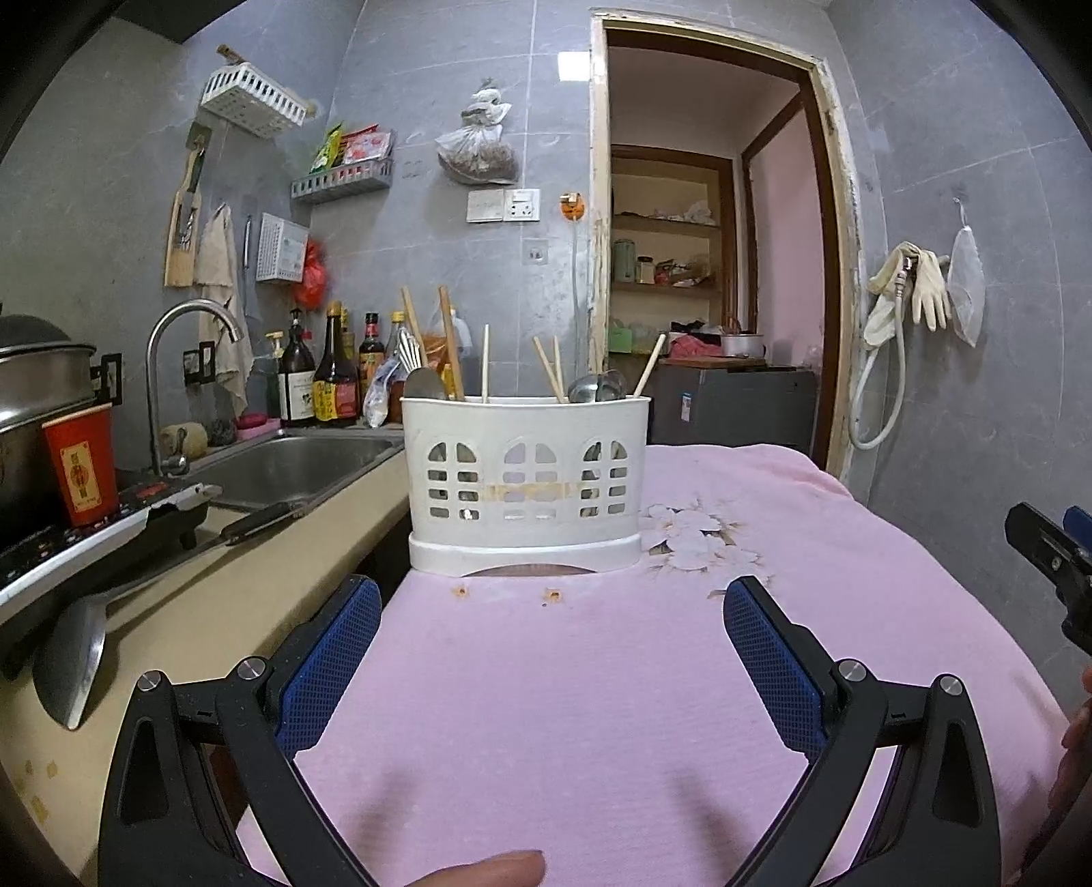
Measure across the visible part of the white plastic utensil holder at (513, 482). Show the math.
Actual size ≈ 17.2 cm
Edges: (410, 487), (641, 485)
Size in the image = √((641 − 410)² + (487 − 485)²) = 231 px
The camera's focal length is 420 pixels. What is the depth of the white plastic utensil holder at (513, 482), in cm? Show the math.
Distance = focal length × actual size / size in the image = 420 × 17.2 / 231 = 31.3 cm
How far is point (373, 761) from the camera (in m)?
0.13
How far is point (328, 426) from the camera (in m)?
0.80
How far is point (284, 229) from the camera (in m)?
0.69
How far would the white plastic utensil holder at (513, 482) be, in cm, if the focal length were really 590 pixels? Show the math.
Distance = focal length × actual size / size in the image = 590 × 17.2 / 231 = 43.9 cm
